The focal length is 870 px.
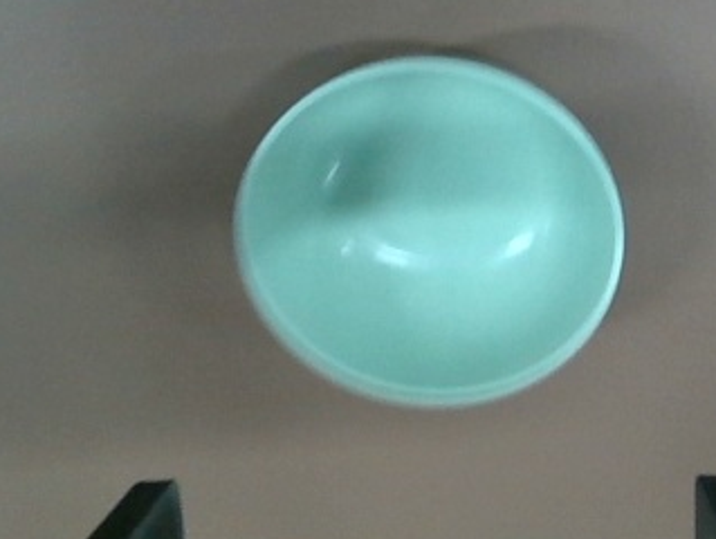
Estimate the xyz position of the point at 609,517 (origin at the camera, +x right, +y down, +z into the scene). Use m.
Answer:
(0.122, 0.120, 0.422)

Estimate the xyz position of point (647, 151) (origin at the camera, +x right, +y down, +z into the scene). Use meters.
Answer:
(0.114, -0.046, 0.328)

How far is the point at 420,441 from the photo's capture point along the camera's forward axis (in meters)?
0.416

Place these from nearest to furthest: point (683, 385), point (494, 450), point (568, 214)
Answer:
point (568, 214)
point (683, 385)
point (494, 450)

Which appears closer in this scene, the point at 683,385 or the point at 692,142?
the point at 692,142

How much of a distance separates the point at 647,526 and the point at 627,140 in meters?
0.203

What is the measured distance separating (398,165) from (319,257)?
48 millimetres

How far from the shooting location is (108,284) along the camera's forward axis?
398mm

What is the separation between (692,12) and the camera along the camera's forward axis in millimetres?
298

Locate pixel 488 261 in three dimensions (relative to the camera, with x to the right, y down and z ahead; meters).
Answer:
(0.052, -0.003, 0.347)

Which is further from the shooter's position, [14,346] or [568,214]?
[14,346]

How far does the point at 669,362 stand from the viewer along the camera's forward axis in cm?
37.4

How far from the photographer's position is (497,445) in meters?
0.411

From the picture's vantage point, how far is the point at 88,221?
0.383 metres

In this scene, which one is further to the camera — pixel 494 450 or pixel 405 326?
pixel 494 450

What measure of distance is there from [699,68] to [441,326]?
0.144 m

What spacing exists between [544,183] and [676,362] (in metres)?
0.115

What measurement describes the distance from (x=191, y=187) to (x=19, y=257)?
0.086 meters

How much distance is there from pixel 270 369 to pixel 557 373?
0.129 metres

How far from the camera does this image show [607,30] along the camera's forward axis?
307 mm

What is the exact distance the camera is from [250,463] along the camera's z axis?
1.435 feet

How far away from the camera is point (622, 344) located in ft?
1.226

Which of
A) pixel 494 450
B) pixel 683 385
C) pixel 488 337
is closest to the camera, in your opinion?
pixel 488 337
